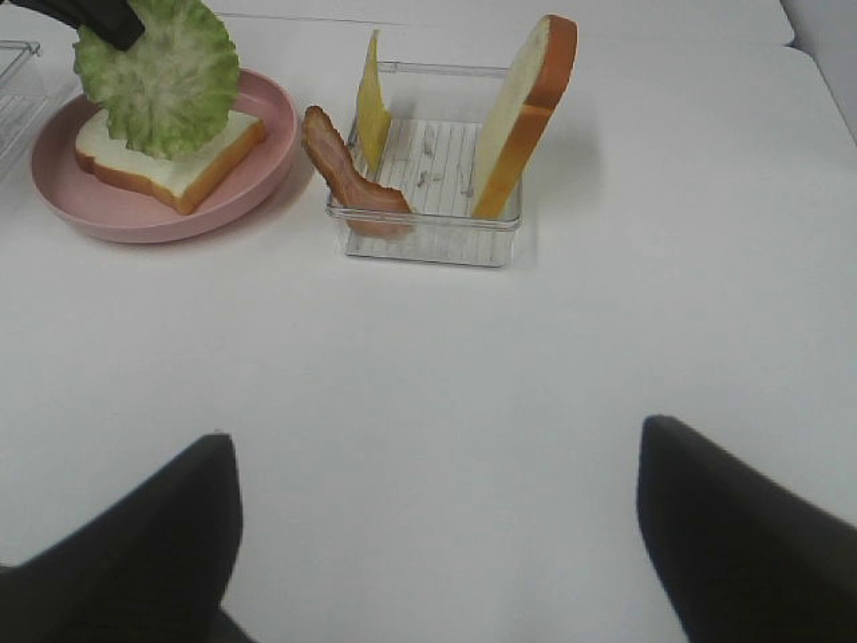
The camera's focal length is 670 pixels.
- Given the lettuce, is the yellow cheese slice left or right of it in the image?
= right
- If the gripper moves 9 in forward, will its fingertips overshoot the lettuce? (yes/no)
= No
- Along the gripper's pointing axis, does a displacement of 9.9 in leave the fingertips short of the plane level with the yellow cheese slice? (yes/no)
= Yes
